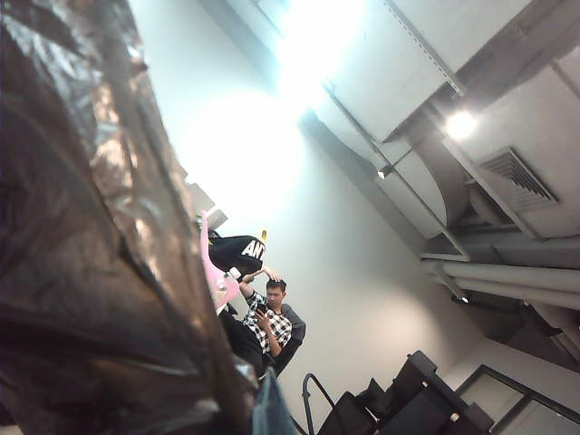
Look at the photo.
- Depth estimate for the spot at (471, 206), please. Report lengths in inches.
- 201.5 in
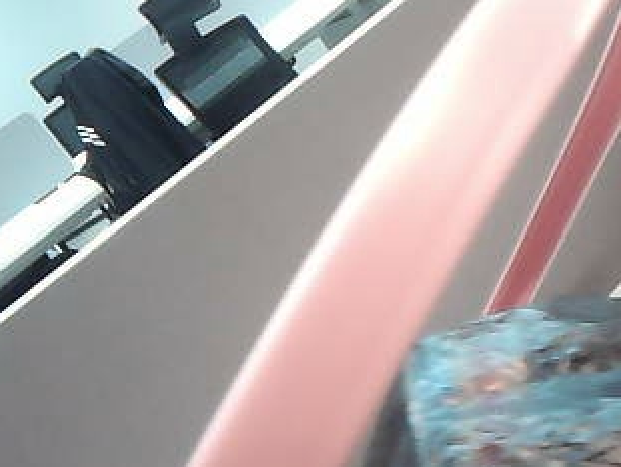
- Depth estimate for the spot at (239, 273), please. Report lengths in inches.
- 24.5 in
